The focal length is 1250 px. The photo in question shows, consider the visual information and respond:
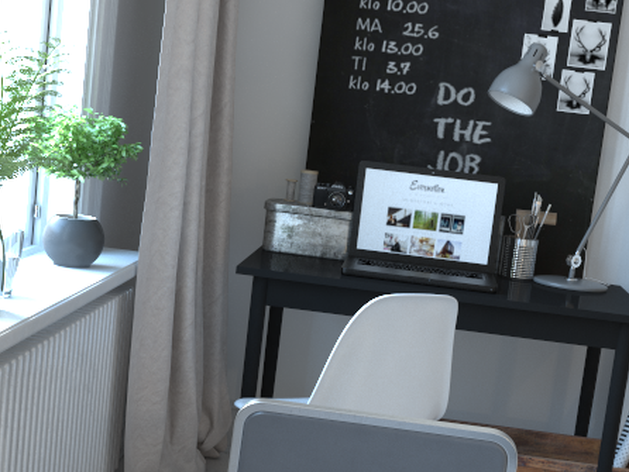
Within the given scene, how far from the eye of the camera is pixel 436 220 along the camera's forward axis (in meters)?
3.81

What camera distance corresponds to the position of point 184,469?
3.75 metres

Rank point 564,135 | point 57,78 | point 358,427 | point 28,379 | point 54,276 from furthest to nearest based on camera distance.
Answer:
point 564,135 → point 57,78 → point 54,276 → point 28,379 → point 358,427

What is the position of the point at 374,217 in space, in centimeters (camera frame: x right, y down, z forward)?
(18, -5, 383)

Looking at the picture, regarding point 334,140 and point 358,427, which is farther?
point 334,140

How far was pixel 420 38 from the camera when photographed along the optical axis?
408cm

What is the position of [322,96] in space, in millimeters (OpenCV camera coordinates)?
(26, -455, 4127)

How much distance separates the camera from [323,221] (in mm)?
3855

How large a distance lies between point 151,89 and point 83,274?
123 centimetres

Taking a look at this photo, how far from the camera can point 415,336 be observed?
117 inches

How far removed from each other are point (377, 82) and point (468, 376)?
104 centimetres

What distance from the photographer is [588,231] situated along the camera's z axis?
389cm

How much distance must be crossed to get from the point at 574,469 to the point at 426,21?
150 centimetres

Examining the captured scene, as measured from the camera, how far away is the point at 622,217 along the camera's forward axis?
13.6 ft

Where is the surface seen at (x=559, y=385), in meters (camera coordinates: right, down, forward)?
(0.83, 0.51, 4.21)

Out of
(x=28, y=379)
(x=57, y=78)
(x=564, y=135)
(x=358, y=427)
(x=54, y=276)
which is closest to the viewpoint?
(x=358, y=427)

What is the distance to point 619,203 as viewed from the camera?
13.6 feet

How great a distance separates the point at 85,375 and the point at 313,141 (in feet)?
4.34

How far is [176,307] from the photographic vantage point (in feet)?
11.8

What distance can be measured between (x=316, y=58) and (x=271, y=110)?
228 mm

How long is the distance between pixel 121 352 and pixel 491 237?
3.81 feet

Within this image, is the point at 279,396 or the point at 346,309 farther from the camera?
the point at 279,396

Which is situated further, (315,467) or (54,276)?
(54,276)
